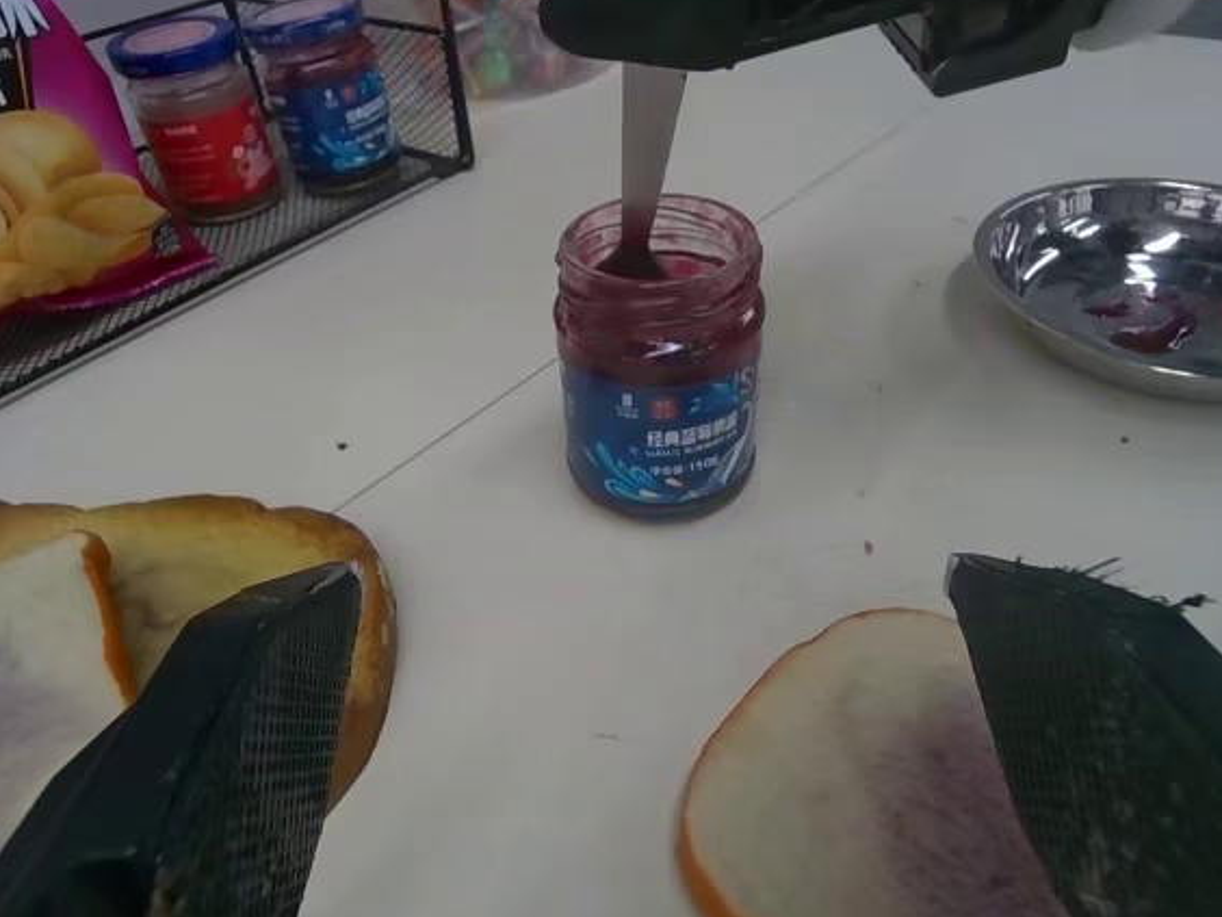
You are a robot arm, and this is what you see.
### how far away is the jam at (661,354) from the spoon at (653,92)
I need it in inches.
2.4 inches

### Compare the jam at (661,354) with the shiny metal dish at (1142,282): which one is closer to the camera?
the jam

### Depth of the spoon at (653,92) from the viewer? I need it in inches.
7.4 inches

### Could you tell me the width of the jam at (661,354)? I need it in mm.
54 millimeters

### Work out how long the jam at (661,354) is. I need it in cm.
8.6 centimeters

